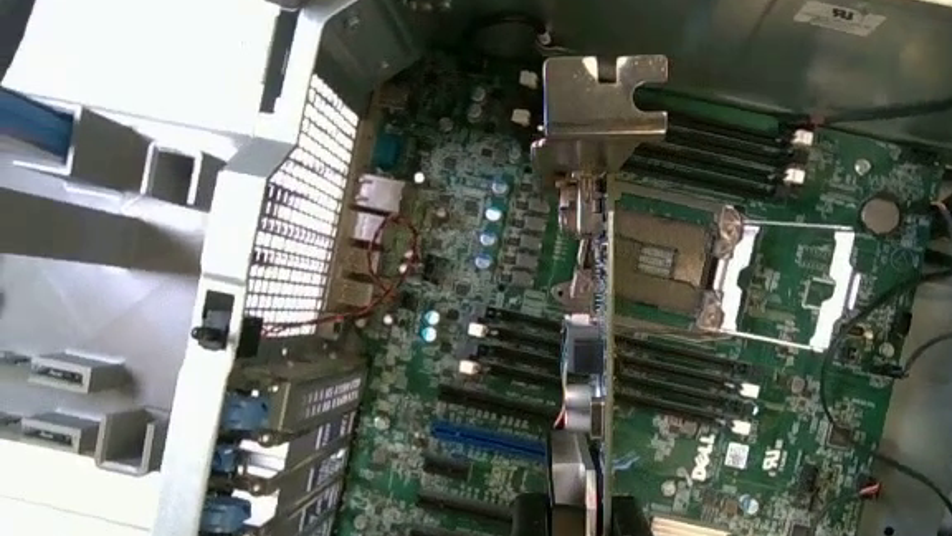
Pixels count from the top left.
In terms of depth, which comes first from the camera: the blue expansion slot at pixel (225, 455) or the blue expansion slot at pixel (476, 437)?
blue expansion slot at pixel (225, 455)
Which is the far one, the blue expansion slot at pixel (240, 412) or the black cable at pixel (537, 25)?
black cable
